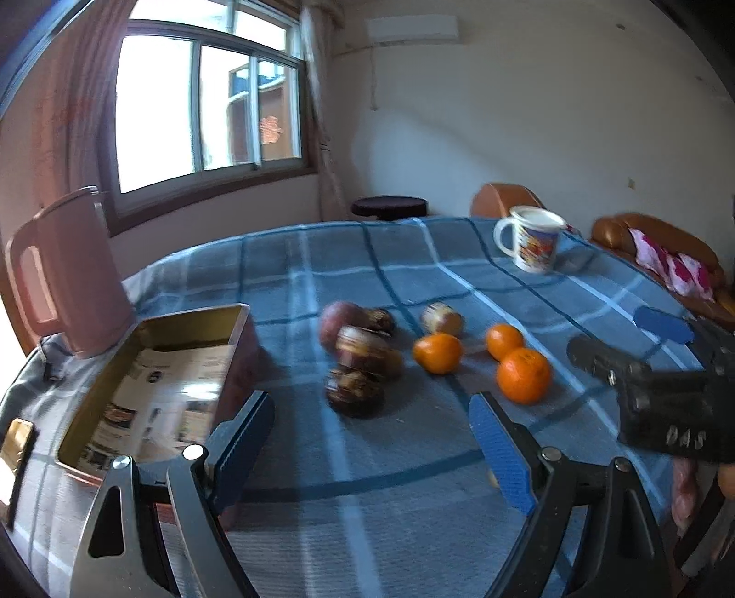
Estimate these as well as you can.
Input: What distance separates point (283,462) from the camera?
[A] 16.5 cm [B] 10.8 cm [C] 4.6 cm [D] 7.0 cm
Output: [A]
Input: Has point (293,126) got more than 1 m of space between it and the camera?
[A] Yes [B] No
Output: [A]
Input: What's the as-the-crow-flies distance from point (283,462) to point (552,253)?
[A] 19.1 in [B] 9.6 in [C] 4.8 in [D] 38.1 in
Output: [A]
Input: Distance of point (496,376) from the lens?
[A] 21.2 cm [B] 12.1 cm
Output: [A]
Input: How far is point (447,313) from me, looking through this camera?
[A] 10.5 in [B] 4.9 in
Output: [A]
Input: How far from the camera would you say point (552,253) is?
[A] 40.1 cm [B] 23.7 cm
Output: [A]
